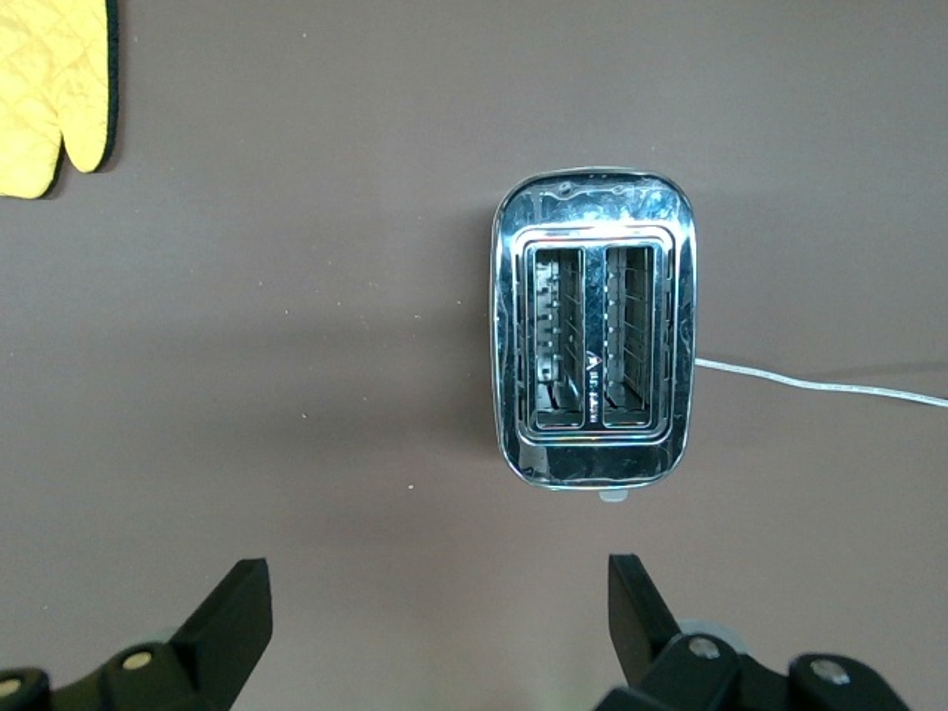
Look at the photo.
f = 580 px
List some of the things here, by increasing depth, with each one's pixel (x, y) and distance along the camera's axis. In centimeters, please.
1. silver metal toaster: [594, 289], 43.5 cm
2. yellow oven mitt: [58, 58], 58.3 cm

